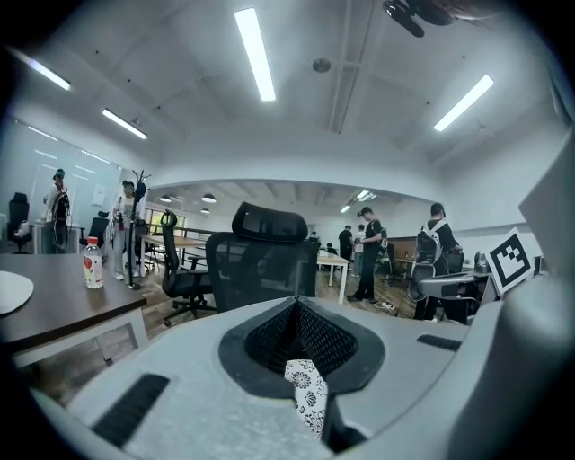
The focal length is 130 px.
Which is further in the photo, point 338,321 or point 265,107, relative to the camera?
point 265,107

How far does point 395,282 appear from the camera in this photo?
288.8 centimetres

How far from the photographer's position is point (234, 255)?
476 millimetres

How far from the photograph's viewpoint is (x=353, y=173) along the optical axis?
2.250 meters

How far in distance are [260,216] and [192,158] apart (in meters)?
3.361

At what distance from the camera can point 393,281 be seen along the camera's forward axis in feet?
9.648

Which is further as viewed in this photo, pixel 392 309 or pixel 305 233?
pixel 392 309

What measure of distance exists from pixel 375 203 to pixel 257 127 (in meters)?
4.070

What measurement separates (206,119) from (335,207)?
15.038 ft

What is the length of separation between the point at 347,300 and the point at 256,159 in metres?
3.081

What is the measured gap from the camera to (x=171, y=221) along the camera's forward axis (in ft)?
3.364

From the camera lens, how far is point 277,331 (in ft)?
0.258

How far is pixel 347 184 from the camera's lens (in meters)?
2.267

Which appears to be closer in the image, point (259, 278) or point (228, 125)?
point (259, 278)

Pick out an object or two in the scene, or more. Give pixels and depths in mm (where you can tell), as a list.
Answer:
- cushion (306,388)
- chair (266,260): 543 mm

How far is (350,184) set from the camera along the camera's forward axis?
226.0cm

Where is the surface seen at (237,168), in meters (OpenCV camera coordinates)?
(-1.043, -1.241, 2.458)

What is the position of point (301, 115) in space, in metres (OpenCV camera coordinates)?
(0.214, -2.234, 2.157)
